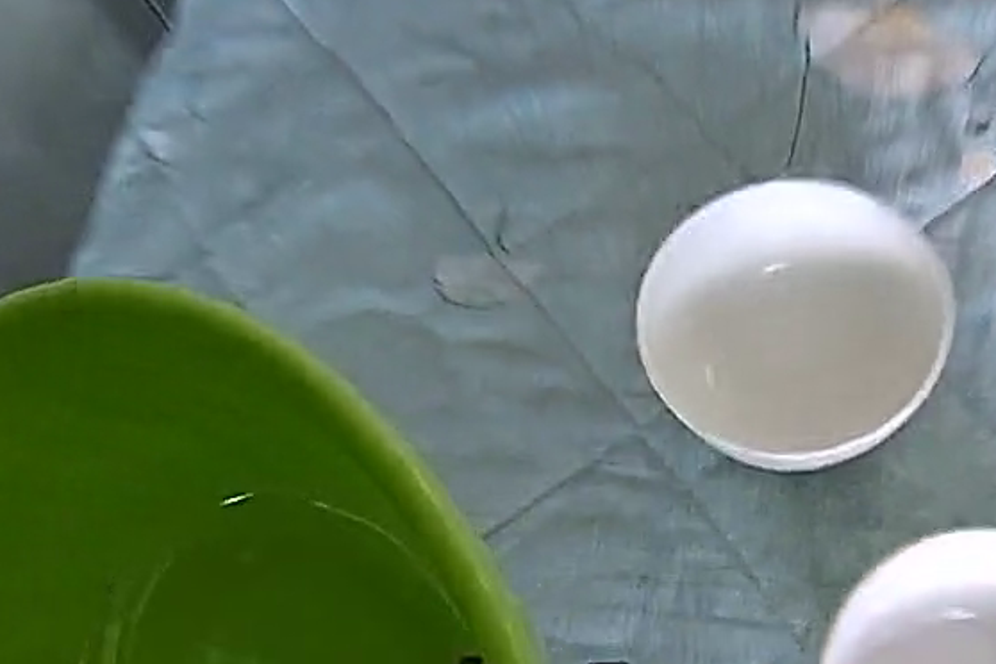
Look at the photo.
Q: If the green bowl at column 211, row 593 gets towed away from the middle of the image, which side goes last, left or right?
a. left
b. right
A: b.
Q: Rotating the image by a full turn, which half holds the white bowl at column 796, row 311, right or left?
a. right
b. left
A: a.
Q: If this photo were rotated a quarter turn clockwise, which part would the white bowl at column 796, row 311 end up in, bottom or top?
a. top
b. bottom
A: b.
